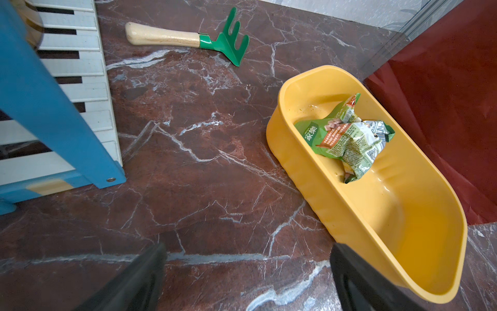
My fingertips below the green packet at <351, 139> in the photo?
Yes.
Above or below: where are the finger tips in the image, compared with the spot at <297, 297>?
The finger tips appear above the spot at <297, 297> in the image.
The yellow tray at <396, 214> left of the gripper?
No.
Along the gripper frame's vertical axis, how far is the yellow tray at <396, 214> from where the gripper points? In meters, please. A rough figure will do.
The gripper should go 0.10 meters down.
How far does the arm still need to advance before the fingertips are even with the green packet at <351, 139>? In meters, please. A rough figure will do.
0.13 meters.
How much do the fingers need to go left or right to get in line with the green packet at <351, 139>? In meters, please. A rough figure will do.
Maybe 0.13 meters right.
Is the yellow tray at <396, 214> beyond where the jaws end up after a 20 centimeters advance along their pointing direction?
No.
